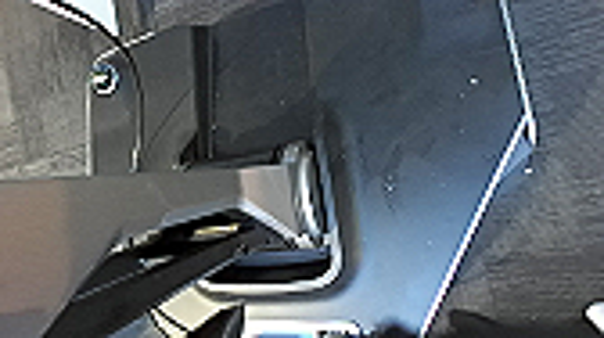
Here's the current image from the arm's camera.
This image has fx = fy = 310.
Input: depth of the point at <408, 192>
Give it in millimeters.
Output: 367
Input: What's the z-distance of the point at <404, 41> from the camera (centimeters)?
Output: 38.5
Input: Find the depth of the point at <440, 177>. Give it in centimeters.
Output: 35.8
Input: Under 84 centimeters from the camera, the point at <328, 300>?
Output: Yes
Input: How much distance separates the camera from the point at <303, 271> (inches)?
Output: 15.6
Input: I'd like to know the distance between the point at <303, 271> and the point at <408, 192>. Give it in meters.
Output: 0.161
